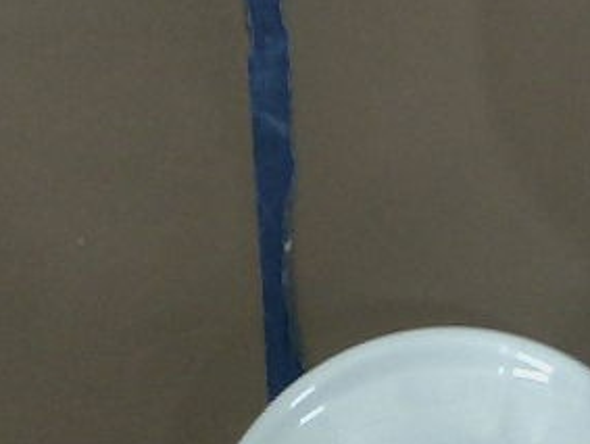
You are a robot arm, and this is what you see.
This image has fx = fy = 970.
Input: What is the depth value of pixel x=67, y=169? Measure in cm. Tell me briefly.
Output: Seen from the camera, pixel x=67, y=169 lies at a depth of 22.8cm.
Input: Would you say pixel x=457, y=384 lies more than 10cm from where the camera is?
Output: yes
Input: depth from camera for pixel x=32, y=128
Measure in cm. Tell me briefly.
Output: The distance between the lens and pixel x=32, y=128 is 22.8cm.
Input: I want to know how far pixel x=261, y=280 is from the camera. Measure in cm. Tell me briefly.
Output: In this image, the depth of pixel x=261, y=280 is roughly 22.3cm.
